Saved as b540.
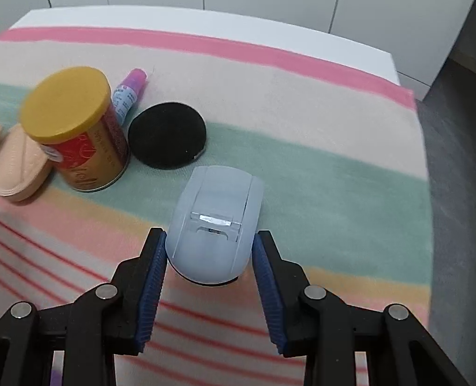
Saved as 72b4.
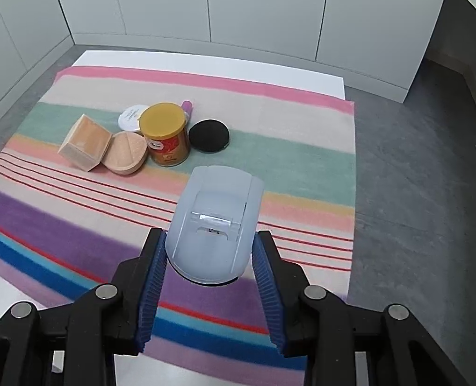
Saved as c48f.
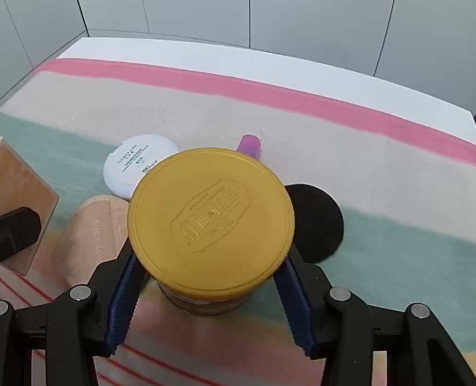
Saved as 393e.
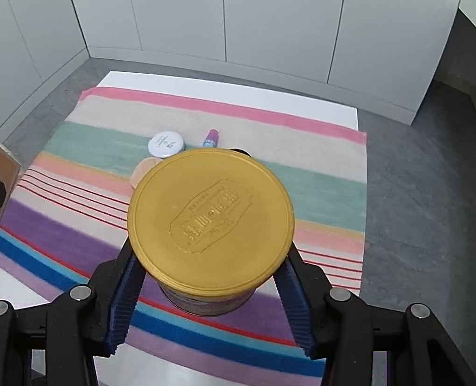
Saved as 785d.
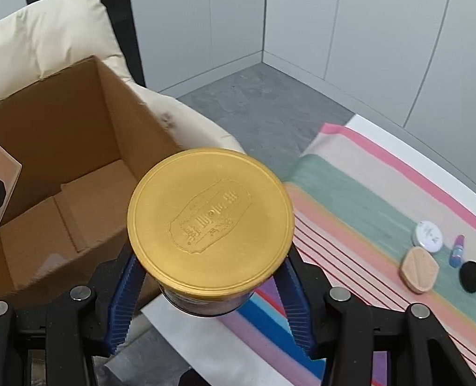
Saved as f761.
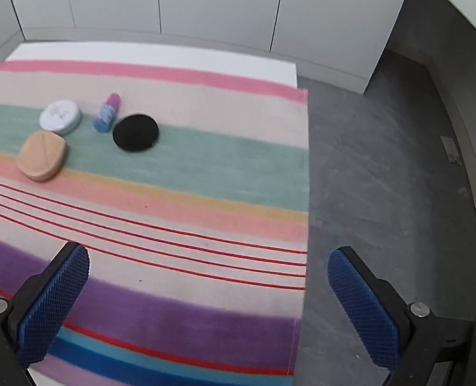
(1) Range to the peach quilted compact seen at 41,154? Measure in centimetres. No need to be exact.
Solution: 27 cm
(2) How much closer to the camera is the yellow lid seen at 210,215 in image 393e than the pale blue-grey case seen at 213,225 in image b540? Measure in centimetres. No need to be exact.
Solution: 3 cm
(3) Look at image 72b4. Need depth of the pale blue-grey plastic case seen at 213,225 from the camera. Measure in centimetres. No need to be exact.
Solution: 12 cm
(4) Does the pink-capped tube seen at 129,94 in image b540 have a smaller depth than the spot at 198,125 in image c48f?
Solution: yep
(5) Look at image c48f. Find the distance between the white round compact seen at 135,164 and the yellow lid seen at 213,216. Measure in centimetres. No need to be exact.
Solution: 11 cm
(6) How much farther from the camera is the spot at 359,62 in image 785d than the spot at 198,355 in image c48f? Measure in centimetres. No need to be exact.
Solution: 99 cm
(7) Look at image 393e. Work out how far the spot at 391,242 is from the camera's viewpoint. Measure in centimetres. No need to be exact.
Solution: 86 cm
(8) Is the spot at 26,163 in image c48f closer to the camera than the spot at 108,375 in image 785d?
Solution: yep
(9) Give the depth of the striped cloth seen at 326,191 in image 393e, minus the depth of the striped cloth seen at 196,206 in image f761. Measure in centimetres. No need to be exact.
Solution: 12 cm
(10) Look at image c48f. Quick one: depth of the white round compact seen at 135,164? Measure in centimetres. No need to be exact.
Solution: 18 cm
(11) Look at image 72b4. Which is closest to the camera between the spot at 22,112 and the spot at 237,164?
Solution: the spot at 237,164
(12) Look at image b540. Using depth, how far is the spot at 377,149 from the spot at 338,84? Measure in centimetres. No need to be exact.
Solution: 8 cm
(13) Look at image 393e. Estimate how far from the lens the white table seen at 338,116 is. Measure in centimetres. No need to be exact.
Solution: 49 cm
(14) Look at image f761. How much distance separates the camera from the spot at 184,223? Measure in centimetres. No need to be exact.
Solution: 28 cm
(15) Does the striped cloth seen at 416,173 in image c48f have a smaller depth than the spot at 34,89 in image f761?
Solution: yep
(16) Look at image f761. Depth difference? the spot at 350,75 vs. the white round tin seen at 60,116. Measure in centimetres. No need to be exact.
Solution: 77 cm
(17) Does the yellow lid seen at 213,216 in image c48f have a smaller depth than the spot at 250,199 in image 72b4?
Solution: yep
